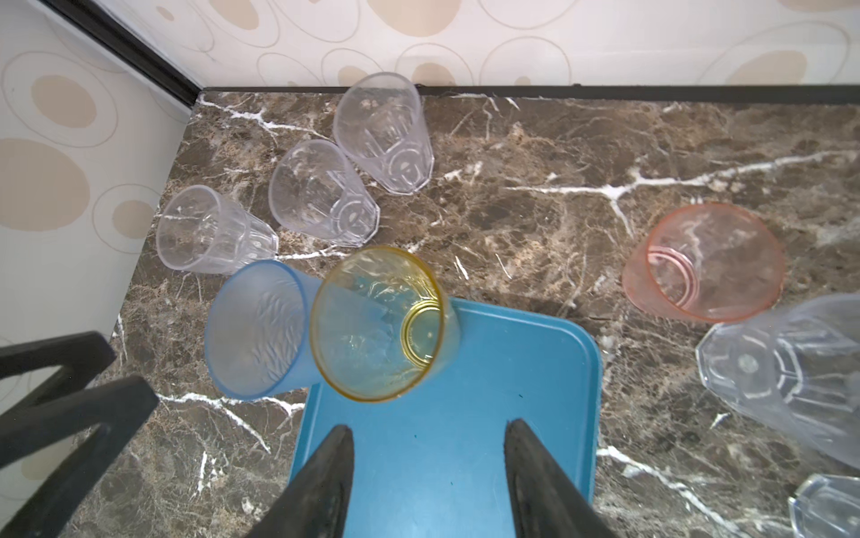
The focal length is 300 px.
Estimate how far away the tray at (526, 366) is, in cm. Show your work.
Real span ~ 28.1 cm
Edges: (303, 418), (598, 418)
Span in the image = 598 - 303 = 295 px
Depth = focal length * real span / span in the image = 300 * 28.1 / 295 = 28.6 cm
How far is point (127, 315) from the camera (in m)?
0.426
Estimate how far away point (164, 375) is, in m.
0.388
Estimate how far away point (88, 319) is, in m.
0.448
